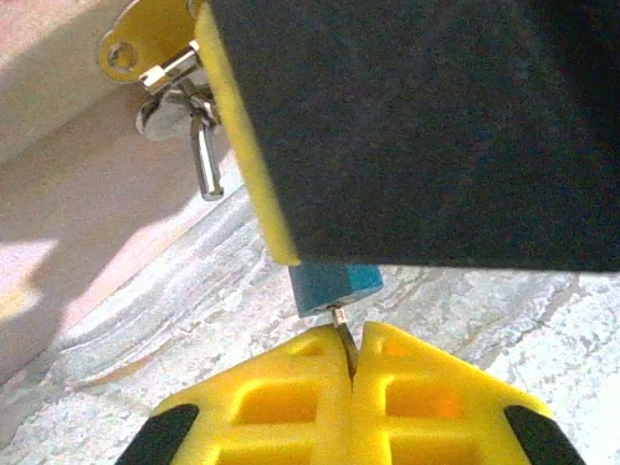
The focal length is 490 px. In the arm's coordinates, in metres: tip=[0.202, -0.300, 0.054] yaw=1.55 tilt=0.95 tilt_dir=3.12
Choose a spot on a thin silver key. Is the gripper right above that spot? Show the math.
Thin silver key: at (341, 322)
Where the gripper would land: (350, 350)
Error right in the image ≈ -0.002 m
Error up in the image ≈ 0.004 m
Image right, in the arm's axes = (cos(yaw), sin(yaw)) = (cos(1.55), sin(1.55)) = (0.021, 1.000)
Image up, in the arm's axes = (-sin(yaw), cos(yaw)) = (-1.000, 0.021)
Move = error right × image right + error up × image up = -0.002 × (0.021, 1.000) + 0.004 × (-1.000, 0.021) = (-0.004, -0.002) m
New position = tip + move = (0.202, -0.300) + (-0.004, -0.002) = (0.198, -0.302) m
Distance to move = √((-0.004)² + (-0.002)²) = 0.004 m
Lined up (within 0.02 m)? 0.004 < 0.02, so yes
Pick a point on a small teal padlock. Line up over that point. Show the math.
Small teal padlock: at (333, 285)
Where the gripper would land: (350, 350)
Error right in the image ≈ -0.003 m
Error up in the image ≈ 0.008 m
Image right, in the arm's axes = (cos(yaw), sin(yaw)) = (cos(1.55), sin(1.55)) = (0.021, 1.000)
Image up, in the arm's axes = (-sin(yaw), cos(yaw)) = (-1.000, 0.021)
Move = error right × image right + error up × image up = -0.003 × (0.021, 1.000) + 0.008 × (-1.000, 0.021) = (-0.008, -0.003) m
New position = tip + move = (0.202, -0.300) + (-0.008, -0.003) = (0.194, -0.303) m
Distance to move = √((-0.008)² + (-0.003)²) = 0.009 m
Already lined up (within 0.02 m)? 0.009 < 0.02, so yes
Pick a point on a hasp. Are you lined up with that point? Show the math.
Hasp: at (149, 31)
Where the gripper would land: (350, 350)
Error right in the image ≈ -0.034 m
Error up in the image ≈ 0.046 m
Image right, in the arm's axes = (cos(yaw), sin(yaw)) = (cos(1.55), sin(1.55)) = (0.021, 1.000)
Image up, in the arm's axes = (-sin(yaw), cos(yaw)) = (-1.000, 0.021)
Move = error right × image right + error up × image up = -0.034 × (0.021, 1.000) + 0.046 × (-1.000, 0.021) = (-0.047, -0.033) m
New position = tip + move = (0.202, -0.300) + (-0.047, -0.033) = (0.155, -0.333) m
Distance to move = √((-0.047)² + (-0.033)²) = 0.057 m
Lined up (within 0.02 m)? 0.057 ≥ 0.02, so no
